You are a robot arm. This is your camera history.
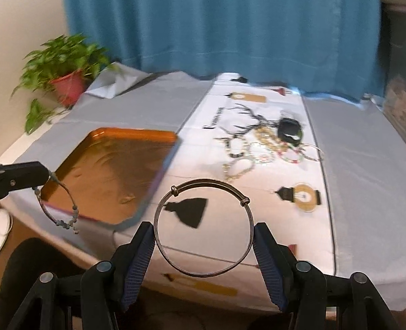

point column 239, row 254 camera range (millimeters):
246
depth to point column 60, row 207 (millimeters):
305
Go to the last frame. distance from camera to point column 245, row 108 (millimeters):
555
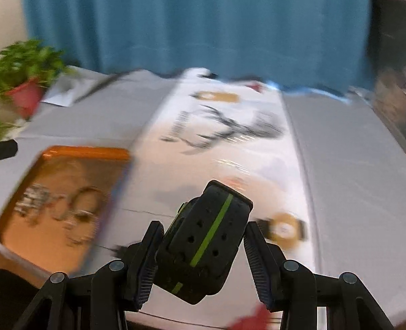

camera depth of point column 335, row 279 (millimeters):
64
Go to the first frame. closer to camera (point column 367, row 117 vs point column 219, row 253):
point column 219, row 253
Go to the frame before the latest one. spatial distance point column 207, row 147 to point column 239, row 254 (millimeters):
237
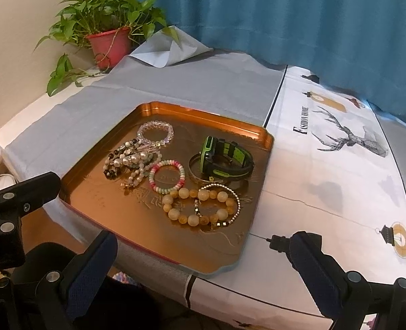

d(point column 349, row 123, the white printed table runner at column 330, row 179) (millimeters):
234
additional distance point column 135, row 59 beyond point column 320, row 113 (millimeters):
171
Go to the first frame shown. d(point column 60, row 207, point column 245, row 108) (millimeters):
508
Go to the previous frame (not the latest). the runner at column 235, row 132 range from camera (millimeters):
416
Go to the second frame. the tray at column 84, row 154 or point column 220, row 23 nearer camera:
tray at column 84, row 154
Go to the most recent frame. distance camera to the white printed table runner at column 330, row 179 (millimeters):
272
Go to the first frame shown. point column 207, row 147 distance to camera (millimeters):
425
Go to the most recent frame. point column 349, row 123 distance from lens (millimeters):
398
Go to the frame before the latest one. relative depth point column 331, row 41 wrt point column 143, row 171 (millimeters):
106
